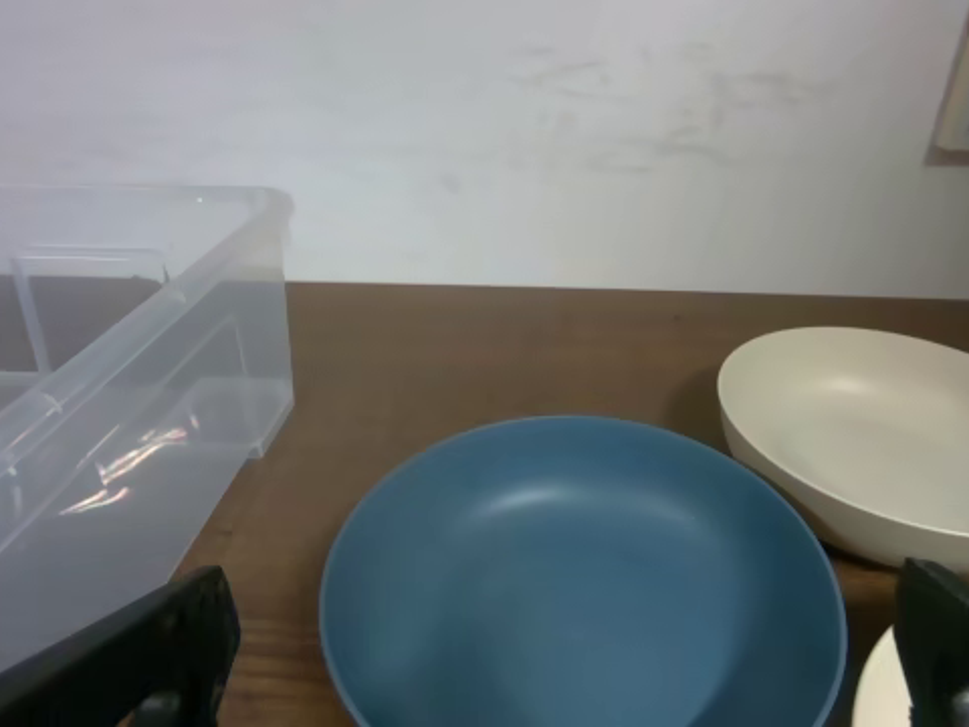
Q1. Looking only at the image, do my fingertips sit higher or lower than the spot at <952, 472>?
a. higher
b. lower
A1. b

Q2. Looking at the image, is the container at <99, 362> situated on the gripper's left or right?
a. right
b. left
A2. b

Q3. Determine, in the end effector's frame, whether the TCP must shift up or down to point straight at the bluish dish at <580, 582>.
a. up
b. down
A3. b

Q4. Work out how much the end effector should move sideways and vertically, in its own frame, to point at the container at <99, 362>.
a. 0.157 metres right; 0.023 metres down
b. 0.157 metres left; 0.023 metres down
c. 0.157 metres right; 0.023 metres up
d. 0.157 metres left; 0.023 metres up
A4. b

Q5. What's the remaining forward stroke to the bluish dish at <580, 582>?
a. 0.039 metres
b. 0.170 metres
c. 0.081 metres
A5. b

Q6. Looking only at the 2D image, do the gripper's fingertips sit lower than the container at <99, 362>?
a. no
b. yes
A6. b

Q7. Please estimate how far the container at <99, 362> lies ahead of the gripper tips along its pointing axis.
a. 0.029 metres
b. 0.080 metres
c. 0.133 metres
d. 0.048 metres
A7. c

